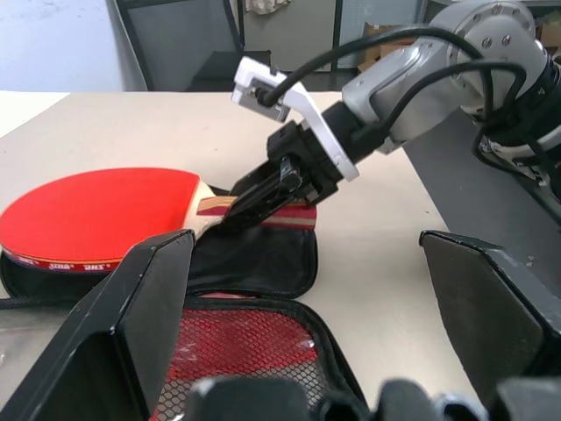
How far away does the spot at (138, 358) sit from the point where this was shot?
0.064 m
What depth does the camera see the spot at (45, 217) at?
0.270 m
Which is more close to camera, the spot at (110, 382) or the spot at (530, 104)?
the spot at (110, 382)
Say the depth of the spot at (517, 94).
0.228 m
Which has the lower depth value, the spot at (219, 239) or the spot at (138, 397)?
the spot at (138, 397)
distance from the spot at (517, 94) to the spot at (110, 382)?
0.277 m
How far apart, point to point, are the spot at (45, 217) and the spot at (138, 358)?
0.263 m
